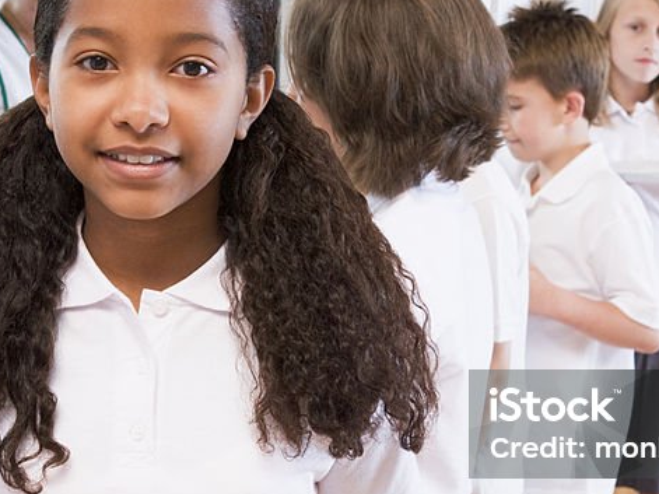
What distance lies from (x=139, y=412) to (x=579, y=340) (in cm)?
144

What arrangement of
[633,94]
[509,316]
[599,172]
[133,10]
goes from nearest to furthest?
[133,10]
[509,316]
[599,172]
[633,94]

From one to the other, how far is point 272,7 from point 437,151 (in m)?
0.61

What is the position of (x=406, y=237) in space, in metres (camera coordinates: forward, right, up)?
(1.56, 0.09, 0.01)

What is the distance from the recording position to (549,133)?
237 centimetres

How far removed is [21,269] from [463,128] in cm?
77

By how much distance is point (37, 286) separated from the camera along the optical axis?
41.0 inches

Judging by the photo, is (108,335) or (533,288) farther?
(533,288)

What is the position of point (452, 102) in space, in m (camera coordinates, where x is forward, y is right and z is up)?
(1.67, 0.16, 0.19)

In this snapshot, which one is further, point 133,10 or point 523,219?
point 523,219

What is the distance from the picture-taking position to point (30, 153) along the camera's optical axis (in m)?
1.10

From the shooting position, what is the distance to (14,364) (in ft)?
3.32

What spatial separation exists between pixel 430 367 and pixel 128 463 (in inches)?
12.2

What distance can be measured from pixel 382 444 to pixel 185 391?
0.18m

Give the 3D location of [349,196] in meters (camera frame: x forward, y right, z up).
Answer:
(1.13, 0.02, 0.04)

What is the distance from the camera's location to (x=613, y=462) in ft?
7.96

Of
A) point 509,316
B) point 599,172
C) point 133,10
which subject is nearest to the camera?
point 133,10

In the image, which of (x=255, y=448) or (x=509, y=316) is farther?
(x=509, y=316)

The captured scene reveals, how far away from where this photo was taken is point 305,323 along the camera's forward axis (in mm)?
1046

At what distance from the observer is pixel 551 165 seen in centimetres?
240

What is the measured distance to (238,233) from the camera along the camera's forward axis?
3.55 ft

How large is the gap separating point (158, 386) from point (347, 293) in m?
0.18

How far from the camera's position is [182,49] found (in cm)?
95
